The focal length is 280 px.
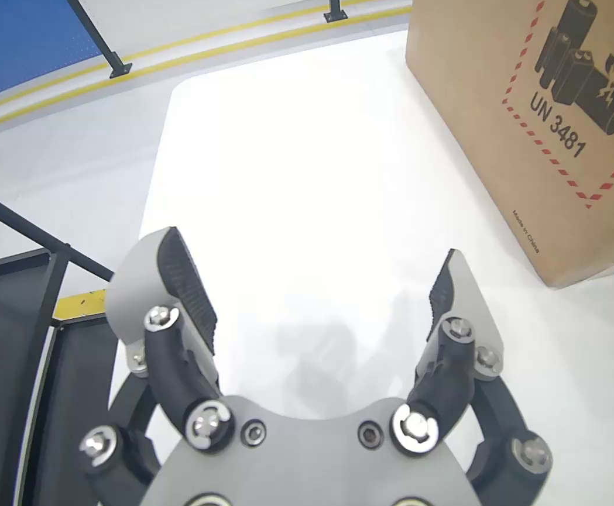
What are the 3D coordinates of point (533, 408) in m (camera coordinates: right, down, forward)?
(0.128, 0.089, 0.153)

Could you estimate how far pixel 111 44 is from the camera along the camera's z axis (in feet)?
5.30

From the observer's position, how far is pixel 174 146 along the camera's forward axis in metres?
0.31

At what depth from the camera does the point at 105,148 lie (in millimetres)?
1367

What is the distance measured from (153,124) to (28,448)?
4.533ft

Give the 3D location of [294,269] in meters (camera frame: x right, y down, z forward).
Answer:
(-0.009, 0.013, 0.218)

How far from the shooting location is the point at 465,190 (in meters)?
0.23

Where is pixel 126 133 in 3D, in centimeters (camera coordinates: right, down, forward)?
(-94.6, -62.2, 140.3)

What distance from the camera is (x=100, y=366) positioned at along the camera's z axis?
759 mm

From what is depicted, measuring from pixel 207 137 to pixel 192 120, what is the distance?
0.04 m

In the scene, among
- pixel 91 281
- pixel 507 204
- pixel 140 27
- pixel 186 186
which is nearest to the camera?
pixel 507 204

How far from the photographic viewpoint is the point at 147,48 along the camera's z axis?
168.9 cm

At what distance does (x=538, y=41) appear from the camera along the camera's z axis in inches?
5.19

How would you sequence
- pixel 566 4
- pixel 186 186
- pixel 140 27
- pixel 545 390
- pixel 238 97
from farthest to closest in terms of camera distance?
pixel 140 27 > pixel 238 97 > pixel 186 186 > pixel 545 390 > pixel 566 4

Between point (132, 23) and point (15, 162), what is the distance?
3.456 feet

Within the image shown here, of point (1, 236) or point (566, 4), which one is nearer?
point (566, 4)

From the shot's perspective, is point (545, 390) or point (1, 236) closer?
point (545, 390)

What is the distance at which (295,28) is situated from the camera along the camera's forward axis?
164.7 centimetres

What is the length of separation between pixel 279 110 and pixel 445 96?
177mm

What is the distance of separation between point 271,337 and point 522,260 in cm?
18.5

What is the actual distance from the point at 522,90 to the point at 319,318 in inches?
7.57

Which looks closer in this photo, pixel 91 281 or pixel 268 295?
pixel 268 295

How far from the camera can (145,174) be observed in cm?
124.0
